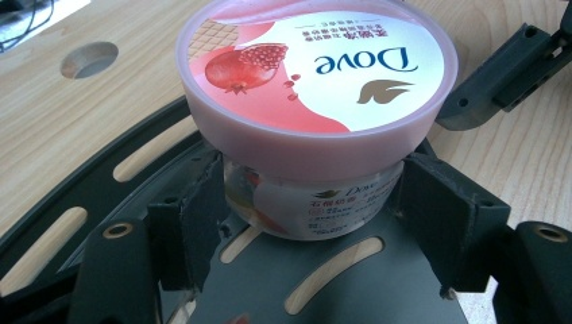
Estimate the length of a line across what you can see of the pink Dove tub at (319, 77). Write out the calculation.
Physical span ≈ 6.6 cm
Opposite edges: (194, 120), (433, 120)
Span in the image = 433 - 194 = 239 px
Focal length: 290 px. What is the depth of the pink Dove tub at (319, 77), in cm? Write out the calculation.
Depth = focal length * physical span / span in the image = 290 * 6.6 / 239 = 8.0 cm
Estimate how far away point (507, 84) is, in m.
0.099
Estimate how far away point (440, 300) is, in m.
0.129
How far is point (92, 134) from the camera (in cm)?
20.4
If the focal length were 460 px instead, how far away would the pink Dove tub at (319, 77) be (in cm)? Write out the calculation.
Depth = focal length * physical span / span in the image = 460 * 6.6 / 239 = 12.7 cm
